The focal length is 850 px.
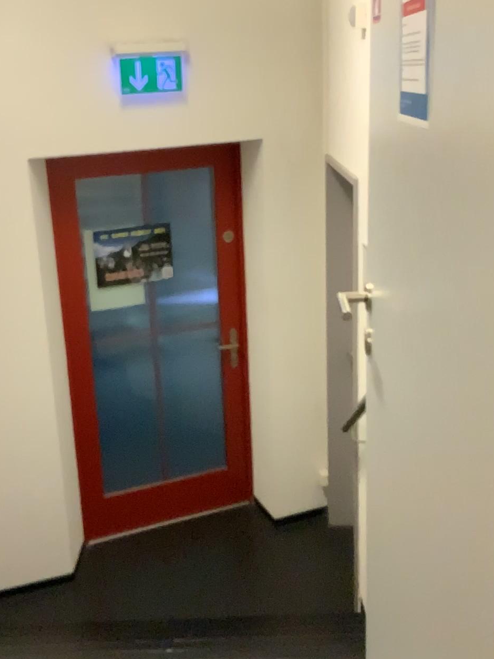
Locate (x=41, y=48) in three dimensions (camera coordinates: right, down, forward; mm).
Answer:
(-871, -1195, 3538)

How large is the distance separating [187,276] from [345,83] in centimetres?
152

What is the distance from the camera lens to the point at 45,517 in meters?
4.11

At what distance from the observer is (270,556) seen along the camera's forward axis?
4416 mm

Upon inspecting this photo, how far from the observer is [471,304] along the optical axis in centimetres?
79

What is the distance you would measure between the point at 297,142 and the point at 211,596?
224 centimetres

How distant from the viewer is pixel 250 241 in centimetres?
425

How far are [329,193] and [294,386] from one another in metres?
1.01

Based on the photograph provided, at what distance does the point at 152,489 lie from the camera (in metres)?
4.71

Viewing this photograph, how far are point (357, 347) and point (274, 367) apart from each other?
1387mm

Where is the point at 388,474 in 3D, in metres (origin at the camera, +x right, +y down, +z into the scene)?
(0.22, 0.23, 1.34)

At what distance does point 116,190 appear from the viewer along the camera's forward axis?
4213 mm

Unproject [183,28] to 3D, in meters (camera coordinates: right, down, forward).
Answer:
(-0.28, -1.36, 3.78)

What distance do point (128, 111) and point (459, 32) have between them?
312 centimetres

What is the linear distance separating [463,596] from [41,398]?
3.31 m

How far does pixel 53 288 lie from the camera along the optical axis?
3.88 metres

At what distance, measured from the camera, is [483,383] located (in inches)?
29.4

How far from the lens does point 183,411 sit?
4684 millimetres
